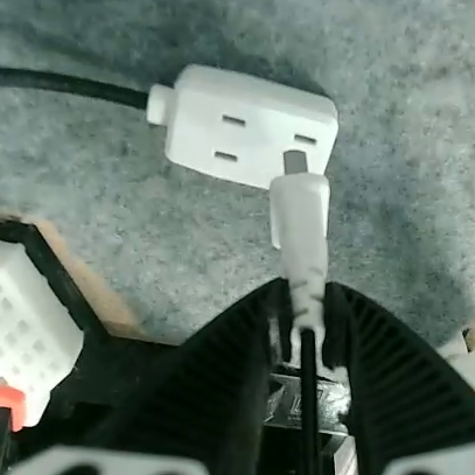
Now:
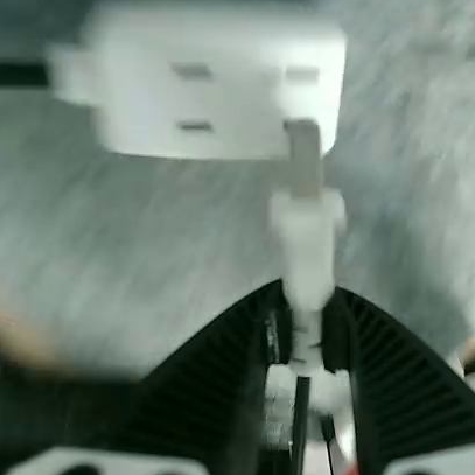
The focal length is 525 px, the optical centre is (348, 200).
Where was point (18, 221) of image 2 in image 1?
[110, 202]
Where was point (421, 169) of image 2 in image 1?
[411, 168]
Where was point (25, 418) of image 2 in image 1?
[104, 378]
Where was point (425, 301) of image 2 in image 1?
[430, 290]
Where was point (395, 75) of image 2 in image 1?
[380, 90]
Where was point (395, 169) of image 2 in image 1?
[389, 167]
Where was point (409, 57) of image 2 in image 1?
[389, 77]
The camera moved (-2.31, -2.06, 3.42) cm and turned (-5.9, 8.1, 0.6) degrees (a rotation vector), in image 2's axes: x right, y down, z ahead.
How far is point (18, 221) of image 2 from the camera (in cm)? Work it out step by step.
Same point in image 1: (110, 202)
Lens distortion: small
With the camera's turn undone = (110, 202) rotated by (5.9, -8.1, -0.6) degrees = (12, 149)
Parallax in y = 149 - 221 = -72 px
Pixels from centre = 149 - 200 = -51 px
Depth = (focal length · move down - pixels from centre · move ahead) / parallax = (525 · (-2.06) - (-51) · 3.42) / (-72) = (-1081.5 - (-174.42)) / (-72) = -907.08 / (-72) = 12.6 cm
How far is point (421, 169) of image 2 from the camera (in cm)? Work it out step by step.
Same point in image 1: (411, 168)
Lens distortion: small
With the camera's turn undone = (411, 168) rotated by (5.9, -8.1, -0.6) degrees = (336, 113)
Parallax in x = 336 - 421 = -85 px
Pixels from centre = 336 - 348 = -12 px
Depth = (focal length · move right - pixels from centre · move ahead) / parallax = (525 · (-2.31) - (-12) · 3.42) / (-85) = (-1212.75 - (-41.04)) / (-85) = -1171.71 / (-85) = 13.8 cm
